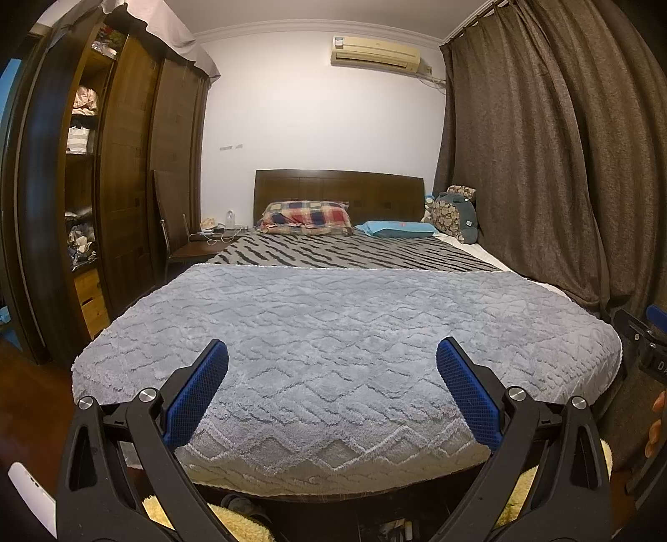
farther one between the spot at (332, 461) and the spot at (515, 384) = spot at (515, 384)
nearer to lens (the spot at (248, 361) / the spot at (221, 421)) = spot at (221, 421)
camera depth of the spot at (409, 123) (cm) = 200.4
the spot at (216, 62) range from camera (cm) = 167.8
est. distance the spot at (221, 421) to the spot at (216, 62) (cm) = 277.9
Euclidean distance the spot at (248, 361) to the spot at (332, 461) (cm) = 22.5
distance camera to the spot at (457, 143) (cm) = 187.1
